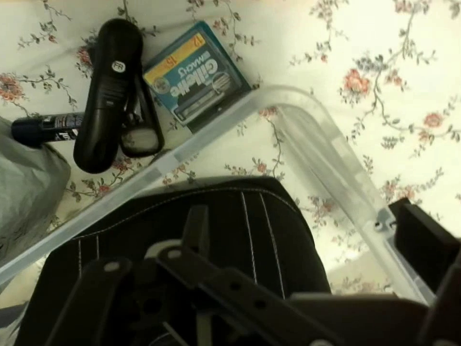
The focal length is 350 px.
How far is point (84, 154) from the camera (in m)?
0.447
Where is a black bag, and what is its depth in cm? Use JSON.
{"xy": [260, 237], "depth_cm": 41.1}
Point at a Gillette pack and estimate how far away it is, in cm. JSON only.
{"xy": [194, 80], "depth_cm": 42.8}
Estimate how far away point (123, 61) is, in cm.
41.3
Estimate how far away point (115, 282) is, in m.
0.099
